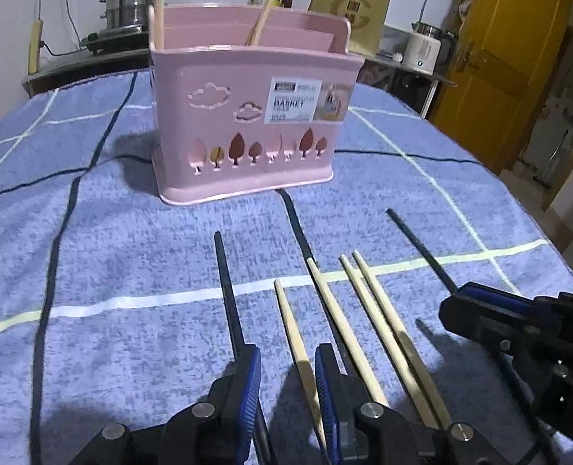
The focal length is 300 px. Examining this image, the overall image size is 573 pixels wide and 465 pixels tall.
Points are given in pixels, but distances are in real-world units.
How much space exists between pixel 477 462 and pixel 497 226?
28.6cm

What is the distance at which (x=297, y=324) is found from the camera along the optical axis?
148 millimetres

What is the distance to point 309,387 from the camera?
4.88 inches

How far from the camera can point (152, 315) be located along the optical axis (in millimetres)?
138

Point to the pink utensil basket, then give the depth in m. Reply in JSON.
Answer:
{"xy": [254, 129], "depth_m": 0.195}

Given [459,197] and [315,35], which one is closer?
[315,35]

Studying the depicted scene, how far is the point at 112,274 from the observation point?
0.493ft

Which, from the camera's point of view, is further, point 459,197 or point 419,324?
point 459,197

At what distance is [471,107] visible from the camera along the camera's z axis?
4.266 feet

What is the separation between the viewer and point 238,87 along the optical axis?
168 mm

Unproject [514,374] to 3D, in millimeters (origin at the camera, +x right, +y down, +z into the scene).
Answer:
(152, 87, 138)

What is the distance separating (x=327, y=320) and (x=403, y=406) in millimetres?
61

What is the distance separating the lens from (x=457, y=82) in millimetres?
1184

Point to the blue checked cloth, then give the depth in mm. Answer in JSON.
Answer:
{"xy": [49, 236], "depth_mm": 159}

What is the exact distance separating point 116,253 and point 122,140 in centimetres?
16.3

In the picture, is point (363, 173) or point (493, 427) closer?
point (493, 427)

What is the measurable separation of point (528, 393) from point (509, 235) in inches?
6.95

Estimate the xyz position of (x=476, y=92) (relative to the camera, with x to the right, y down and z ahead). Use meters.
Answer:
(0.991, -0.791, 1.234)

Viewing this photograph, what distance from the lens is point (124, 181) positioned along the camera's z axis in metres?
0.210
